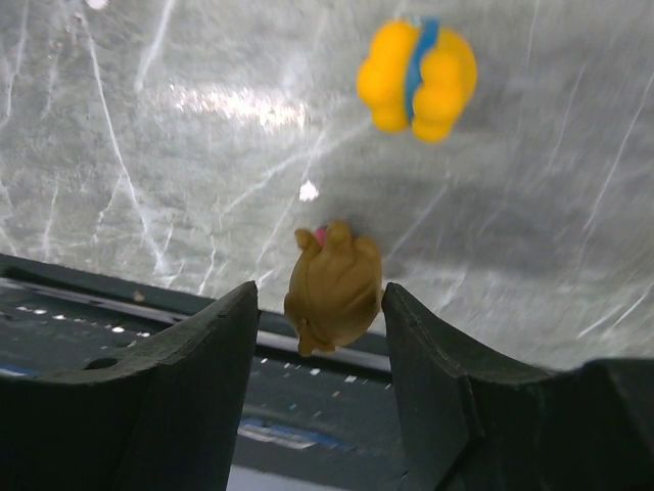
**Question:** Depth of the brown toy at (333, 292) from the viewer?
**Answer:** 14.6 centimetres, roughly.

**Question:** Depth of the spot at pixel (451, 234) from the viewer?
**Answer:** 17.5 centimetres, roughly.

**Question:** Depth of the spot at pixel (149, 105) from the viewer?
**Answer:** 16.7 centimetres, roughly.

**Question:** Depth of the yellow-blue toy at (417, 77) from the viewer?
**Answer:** 10.1 centimetres, roughly.

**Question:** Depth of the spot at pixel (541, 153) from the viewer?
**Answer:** 15.2 centimetres, roughly.

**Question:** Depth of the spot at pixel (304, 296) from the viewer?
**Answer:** 14.7 centimetres, roughly.

